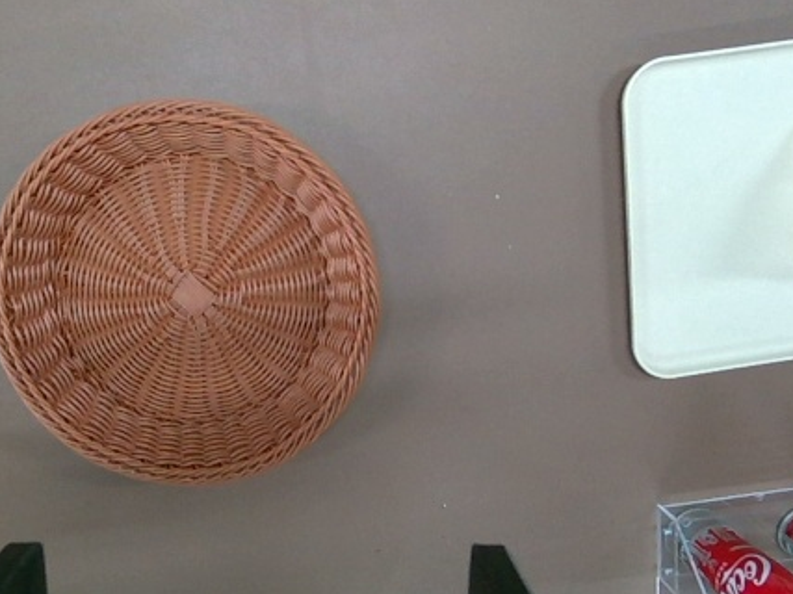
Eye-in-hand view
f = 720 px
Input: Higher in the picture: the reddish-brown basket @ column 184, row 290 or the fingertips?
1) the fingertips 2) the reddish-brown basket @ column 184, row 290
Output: 2
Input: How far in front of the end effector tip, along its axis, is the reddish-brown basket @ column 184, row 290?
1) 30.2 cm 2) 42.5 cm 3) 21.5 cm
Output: 2
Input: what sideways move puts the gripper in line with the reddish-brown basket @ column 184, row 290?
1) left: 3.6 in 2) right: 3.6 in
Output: 1
